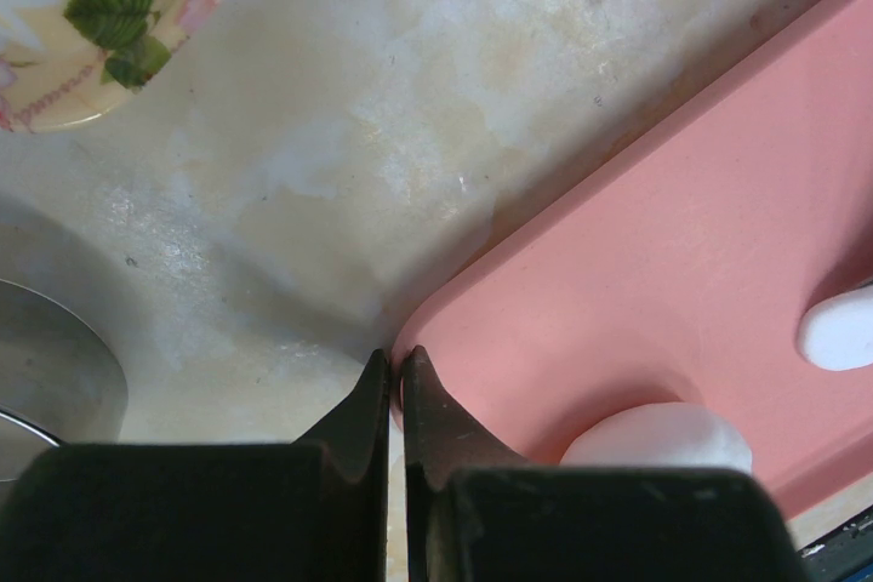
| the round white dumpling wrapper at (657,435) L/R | Right. |
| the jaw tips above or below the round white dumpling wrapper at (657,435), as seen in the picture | Above. |
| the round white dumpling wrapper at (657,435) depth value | 16.2 centimeters. |
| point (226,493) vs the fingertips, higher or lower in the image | Lower. |
